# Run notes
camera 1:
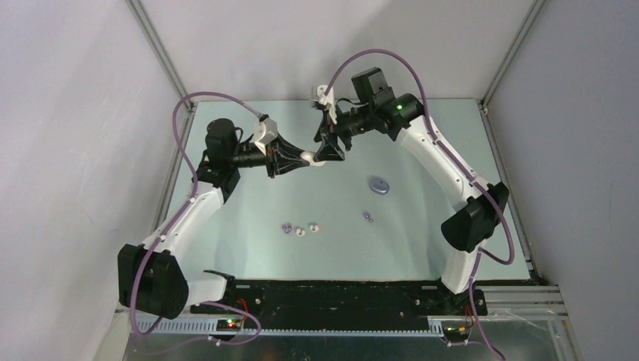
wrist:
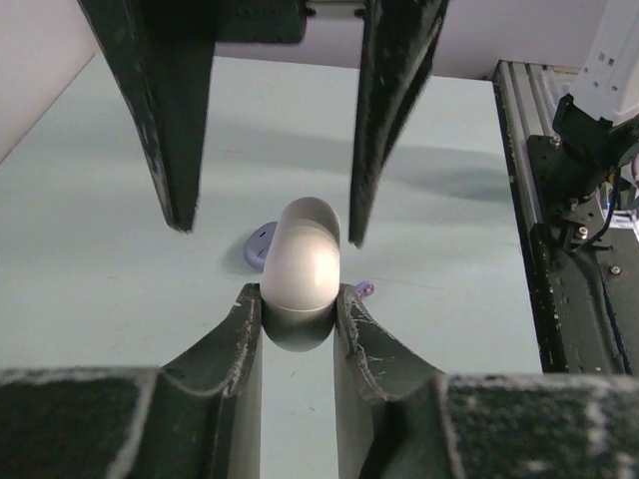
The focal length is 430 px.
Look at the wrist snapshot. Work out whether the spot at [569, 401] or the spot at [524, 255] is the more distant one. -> My answer is the spot at [524, 255].
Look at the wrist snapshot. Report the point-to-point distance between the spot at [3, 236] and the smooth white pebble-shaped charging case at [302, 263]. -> Straight line: 541 millimeters.
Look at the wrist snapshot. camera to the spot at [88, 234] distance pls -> 517 millimeters or so.
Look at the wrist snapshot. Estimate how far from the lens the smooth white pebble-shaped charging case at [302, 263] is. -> The smooth white pebble-shaped charging case at [302, 263] sits about 128 millimeters away.
